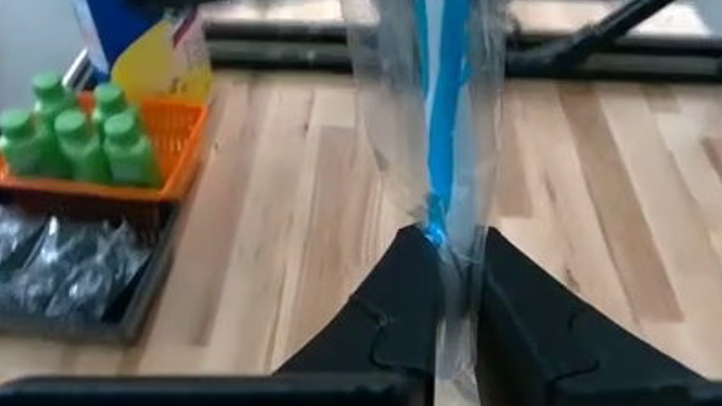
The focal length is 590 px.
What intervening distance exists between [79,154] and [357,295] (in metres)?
0.436

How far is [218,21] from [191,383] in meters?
0.733

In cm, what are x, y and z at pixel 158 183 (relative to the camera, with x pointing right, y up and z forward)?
(-16.2, 1.6, 48.4)

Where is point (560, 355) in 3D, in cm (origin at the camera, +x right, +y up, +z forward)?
(2.1, -1.6, 6.3)

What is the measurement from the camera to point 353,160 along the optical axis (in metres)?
0.569

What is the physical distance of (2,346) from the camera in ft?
1.429

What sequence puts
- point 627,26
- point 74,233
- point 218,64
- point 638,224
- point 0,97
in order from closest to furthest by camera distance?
point 74,233
point 638,224
point 627,26
point 218,64
point 0,97

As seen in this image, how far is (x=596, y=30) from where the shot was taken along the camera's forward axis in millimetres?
614

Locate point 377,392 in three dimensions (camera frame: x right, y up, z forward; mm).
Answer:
(1, -11, 37)

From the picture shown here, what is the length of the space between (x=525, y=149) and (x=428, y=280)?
1.713 ft

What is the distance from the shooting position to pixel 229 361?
430 millimetres

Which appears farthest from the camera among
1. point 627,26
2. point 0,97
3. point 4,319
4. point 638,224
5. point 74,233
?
point 0,97

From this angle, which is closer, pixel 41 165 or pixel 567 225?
pixel 41 165

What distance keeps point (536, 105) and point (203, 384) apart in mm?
631

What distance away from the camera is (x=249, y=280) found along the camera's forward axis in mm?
475

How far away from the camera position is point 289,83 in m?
0.652

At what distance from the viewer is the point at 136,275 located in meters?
0.442

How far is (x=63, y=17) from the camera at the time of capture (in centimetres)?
233.9

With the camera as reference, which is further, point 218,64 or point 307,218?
point 218,64

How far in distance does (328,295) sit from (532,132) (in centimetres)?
27.7

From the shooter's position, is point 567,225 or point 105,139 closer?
point 105,139

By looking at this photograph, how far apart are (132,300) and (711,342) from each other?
413 mm

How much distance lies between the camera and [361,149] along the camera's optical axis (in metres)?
0.579
